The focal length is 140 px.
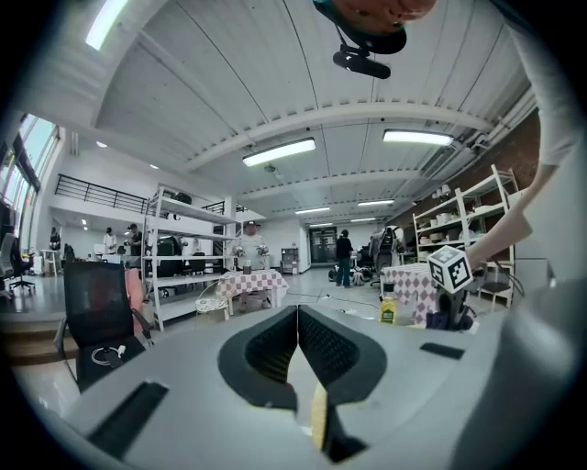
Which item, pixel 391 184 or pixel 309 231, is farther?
pixel 309 231

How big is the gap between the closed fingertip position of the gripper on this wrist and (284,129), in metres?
2.184

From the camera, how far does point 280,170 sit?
297.9cm

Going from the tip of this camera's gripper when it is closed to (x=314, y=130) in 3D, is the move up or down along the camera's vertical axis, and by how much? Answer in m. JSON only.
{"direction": "up", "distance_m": 1.733}

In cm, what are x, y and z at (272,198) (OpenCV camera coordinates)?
(-75.6, -124.6, 445.9)

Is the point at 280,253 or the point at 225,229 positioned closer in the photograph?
the point at 225,229

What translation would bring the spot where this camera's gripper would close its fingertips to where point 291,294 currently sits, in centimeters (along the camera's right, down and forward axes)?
(-12.1, 141.7, 323.7)

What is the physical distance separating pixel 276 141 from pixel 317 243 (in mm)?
4765

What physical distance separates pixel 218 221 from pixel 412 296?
3767 millimetres

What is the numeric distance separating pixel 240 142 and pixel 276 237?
459.7 cm

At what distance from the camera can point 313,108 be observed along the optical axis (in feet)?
4.814

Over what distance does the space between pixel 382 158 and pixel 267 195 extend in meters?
3.133

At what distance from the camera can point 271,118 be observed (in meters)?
1.609

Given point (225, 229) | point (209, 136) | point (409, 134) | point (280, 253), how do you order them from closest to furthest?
point (409, 134)
point (209, 136)
point (225, 229)
point (280, 253)

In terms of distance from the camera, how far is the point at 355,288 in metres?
3.398

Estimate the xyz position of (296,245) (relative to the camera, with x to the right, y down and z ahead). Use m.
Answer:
(0.045, 0.400, 5.888)

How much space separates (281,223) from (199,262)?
12.755 feet

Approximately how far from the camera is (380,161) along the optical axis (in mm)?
2597

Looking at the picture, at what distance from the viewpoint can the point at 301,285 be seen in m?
4.342

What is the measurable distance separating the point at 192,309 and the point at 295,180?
3.583 m

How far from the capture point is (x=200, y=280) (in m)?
2.046

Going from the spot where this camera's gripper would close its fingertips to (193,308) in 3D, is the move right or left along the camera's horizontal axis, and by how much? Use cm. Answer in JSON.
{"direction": "left", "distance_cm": 167.6}

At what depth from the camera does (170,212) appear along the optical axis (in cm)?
201.2

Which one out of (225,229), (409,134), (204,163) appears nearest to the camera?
(409,134)

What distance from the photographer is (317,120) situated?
1497mm

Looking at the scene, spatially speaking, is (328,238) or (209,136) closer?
(209,136)

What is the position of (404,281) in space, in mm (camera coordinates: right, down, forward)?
(1080, 447, 1123)
